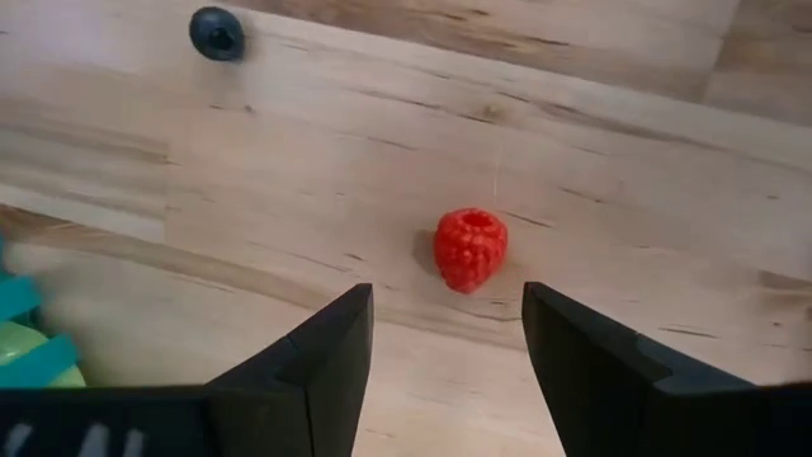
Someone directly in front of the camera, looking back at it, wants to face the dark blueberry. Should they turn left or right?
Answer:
right
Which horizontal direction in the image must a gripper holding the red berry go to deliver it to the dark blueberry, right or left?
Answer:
left
